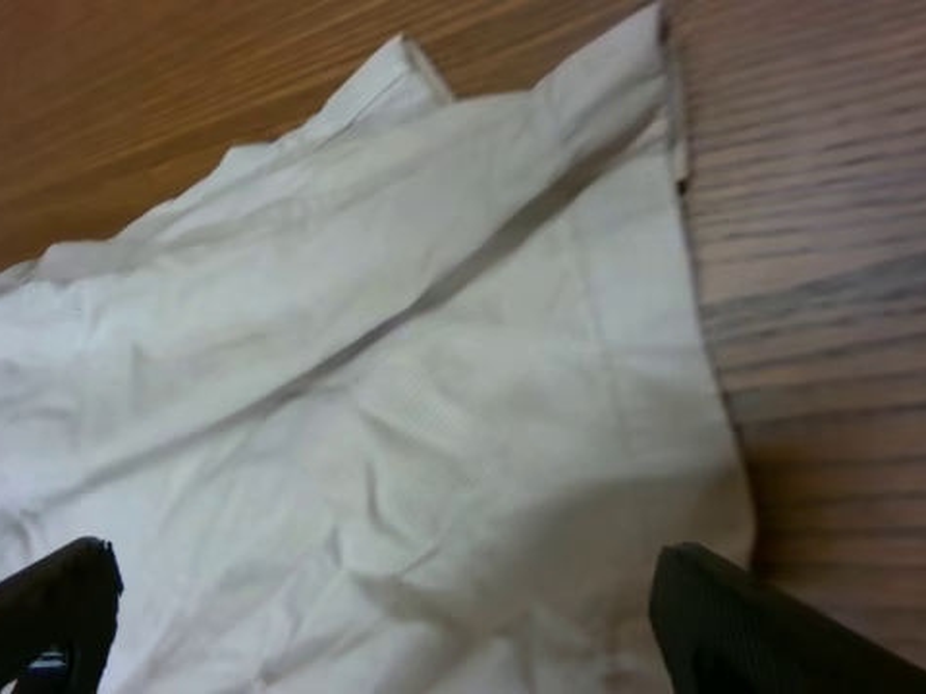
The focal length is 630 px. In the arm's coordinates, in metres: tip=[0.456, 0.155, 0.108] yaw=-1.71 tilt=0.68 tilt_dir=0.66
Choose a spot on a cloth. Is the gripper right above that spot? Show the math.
Cloth: at (348, 388)
Spot straight below the gripper: (567, 466)
Gap right in the image ≈ -0.073 m
Gap up in the image ≈ 0.023 m
Image right, in the arm's axes = (cos(yaw), sin(yaw)) = (cos(-1.71), sin(-1.71)) = (-0.139, -0.990)
Image up, in the arm's axes = (-sin(yaw), cos(yaw)) = (0.990, -0.139)
Move = gap right × image right + gap up × image up = -0.073 × (-0.139, -0.990) + 0.023 × (0.990, -0.139) = (0.033, 0.069) m
Goal = tip + move = (0.456, 0.155) + (0.033, 0.069) = (0.489, 0.224) m
Length of the move = √(0.033² + 0.069²) = 0.076 m
Lined up (within 0.02 m)? 0.076 ≥ 0.02, so no
